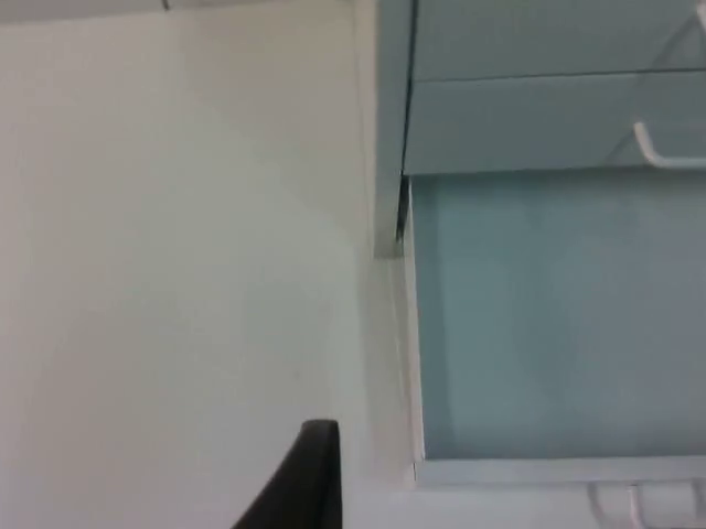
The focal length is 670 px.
(1) I want to know how far the point at <247, 355> is from the camera.
Solution: About 17.8 inches
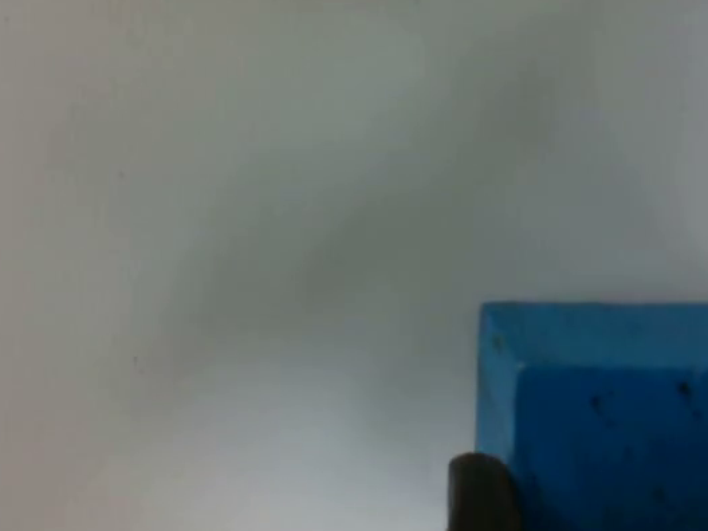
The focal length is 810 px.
(2) I want to know how far the white table @ <207, 217> is from the camera.
Solution: About 6.0 inches
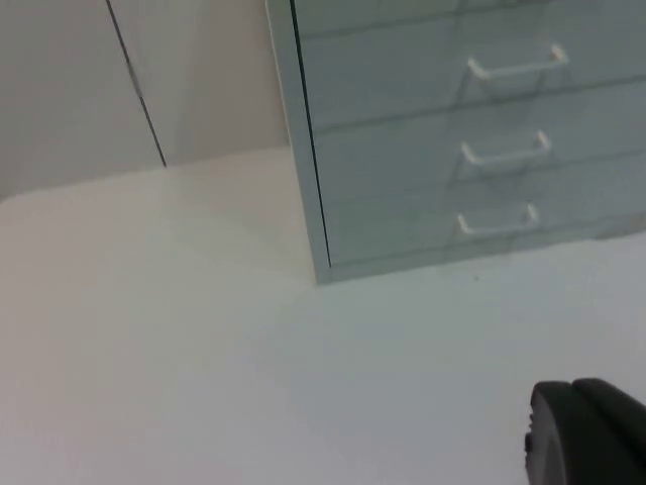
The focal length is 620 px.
(3) I want to know how far the point at <351, 198> is from the camera.
Solution: About 21.1 inches
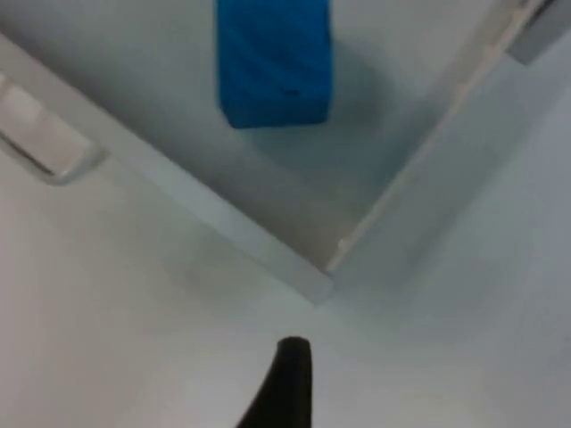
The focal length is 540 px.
(4) I want to know how far the drawer @ <384, 187> is from the camera.
Solution: About 11.3 inches
